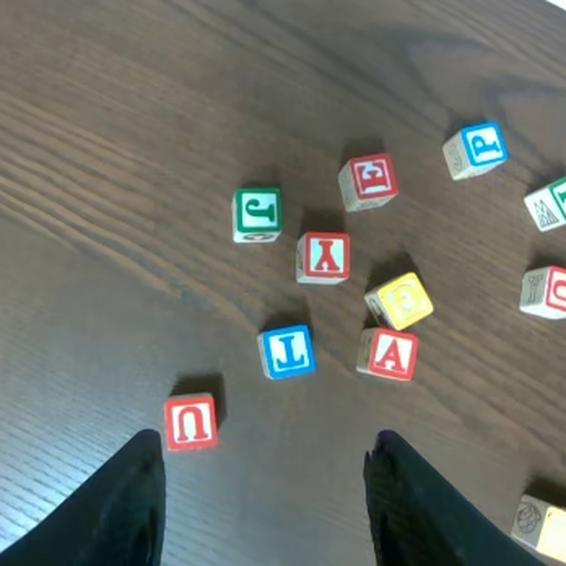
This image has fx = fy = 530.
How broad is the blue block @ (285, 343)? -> approx. 0.032 m
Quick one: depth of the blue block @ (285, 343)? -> approx. 0.338 m
